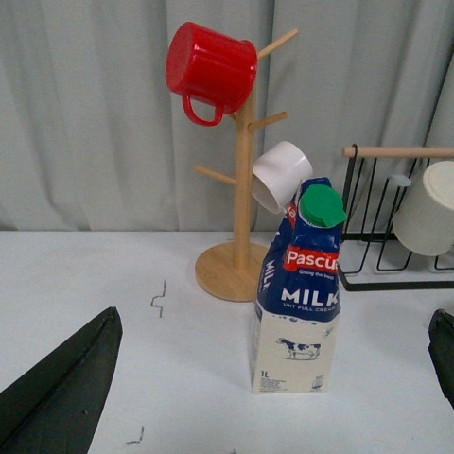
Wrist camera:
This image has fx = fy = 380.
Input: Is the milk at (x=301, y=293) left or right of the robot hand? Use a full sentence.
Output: In this image, the milk at (x=301, y=293) sits on the gripper's right.
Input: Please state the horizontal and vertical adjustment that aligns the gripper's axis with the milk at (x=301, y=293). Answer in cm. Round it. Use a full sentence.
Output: To line the gripper up with the milk at (x=301, y=293) in its own frame, it should move 4 cm right and 11 cm down.
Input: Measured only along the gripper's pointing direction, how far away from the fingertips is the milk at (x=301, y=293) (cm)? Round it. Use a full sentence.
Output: Counting only the direction the gripper points, the milk at (x=301, y=293) is ahead of the jaw tips by 15 cm.
